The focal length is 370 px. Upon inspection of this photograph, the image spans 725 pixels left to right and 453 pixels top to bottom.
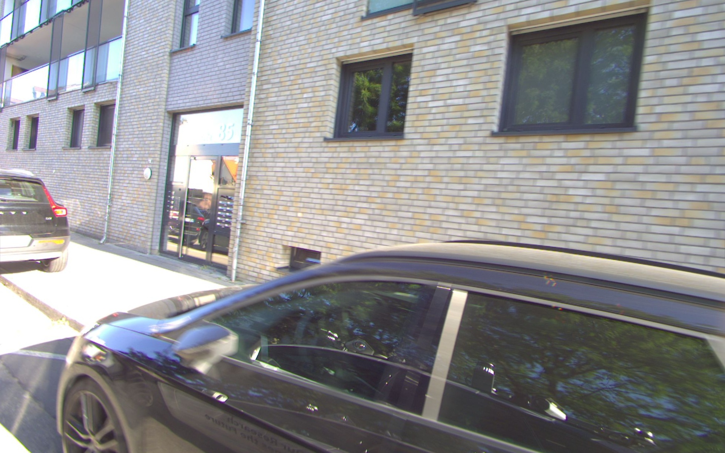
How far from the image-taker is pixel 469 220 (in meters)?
4.62

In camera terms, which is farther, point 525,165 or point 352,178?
point 352,178

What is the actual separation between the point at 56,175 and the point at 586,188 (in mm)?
14997

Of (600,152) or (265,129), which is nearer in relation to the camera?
(600,152)

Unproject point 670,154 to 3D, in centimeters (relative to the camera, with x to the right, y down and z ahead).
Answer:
(294, -76, 357)

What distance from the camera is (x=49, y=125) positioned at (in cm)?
1274

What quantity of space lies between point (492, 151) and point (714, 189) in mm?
2067

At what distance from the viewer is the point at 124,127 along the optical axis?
9730mm

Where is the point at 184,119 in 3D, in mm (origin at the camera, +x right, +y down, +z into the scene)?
(-5245, -3295, 10894)

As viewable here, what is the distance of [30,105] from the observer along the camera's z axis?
14.0 meters

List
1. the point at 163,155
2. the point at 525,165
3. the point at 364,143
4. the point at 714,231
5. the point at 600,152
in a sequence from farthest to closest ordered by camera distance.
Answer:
the point at 163,155, the point at 364,143, the point at 525,165, the point at 600,152, the point at 714,231

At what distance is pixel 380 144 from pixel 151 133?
653cm

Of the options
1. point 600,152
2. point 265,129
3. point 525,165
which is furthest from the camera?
point 265,129

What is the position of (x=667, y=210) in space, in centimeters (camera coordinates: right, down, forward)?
(290, -24, 357)

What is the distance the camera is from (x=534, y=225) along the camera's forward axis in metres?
4.22

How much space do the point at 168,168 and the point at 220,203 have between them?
224 centimetres

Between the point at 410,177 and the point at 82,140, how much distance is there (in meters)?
11.1

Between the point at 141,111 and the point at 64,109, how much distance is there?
5114 mm

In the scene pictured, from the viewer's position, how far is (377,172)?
537 cm

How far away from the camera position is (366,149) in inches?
216

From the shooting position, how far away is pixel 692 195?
11.5 ft

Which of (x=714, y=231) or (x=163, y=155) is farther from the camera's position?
(x=163, y=155)

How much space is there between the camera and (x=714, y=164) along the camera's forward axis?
11.2ft
